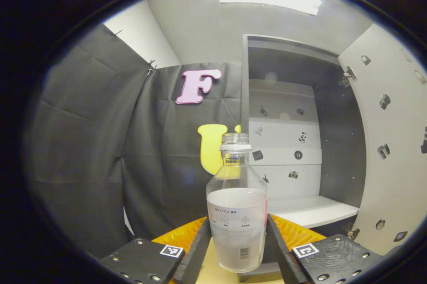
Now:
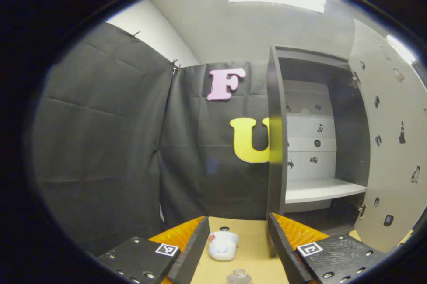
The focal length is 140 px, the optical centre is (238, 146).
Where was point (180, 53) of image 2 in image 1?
[161, 54]
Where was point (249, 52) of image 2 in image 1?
[234, 56]
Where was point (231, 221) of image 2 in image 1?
hidden
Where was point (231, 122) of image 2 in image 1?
[199, 128]
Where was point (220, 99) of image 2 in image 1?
[190, 103]
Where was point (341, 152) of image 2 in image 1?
[327, 165]
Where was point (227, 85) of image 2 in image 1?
[199, 87]
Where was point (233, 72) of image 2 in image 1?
[208, 73]
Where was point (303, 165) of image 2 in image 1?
[281, 182]
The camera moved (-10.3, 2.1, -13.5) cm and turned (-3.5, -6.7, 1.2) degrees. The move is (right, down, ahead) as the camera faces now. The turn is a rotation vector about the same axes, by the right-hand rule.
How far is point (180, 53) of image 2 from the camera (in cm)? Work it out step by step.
In image 1: (161, 54)
Lens distortion: too large to triangulate
Depth ≈ 191.9 cm
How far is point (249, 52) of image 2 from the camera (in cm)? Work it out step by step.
In image 1: (234, 56)
Lens distortion: too large to triangulate
Depth ≈ 237.6 cm
